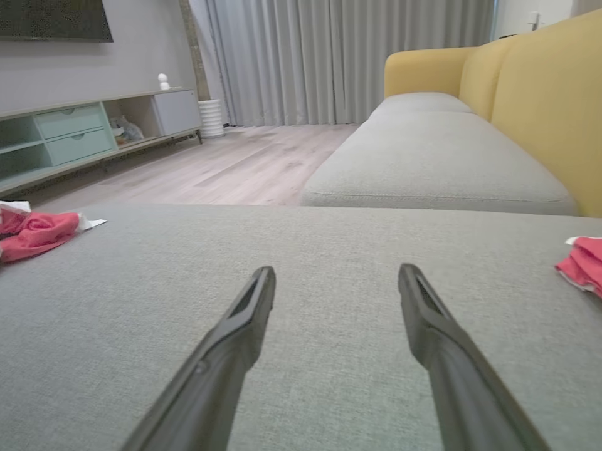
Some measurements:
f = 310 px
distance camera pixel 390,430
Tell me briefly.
Looks like 16 cm.

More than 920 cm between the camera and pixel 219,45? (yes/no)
no

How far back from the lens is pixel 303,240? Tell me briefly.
Around 35 cm.

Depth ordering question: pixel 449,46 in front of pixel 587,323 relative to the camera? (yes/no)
no

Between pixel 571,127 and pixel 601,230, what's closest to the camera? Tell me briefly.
It's pixel 601,230.

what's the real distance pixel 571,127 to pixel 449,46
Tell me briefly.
Close to 301 cm.

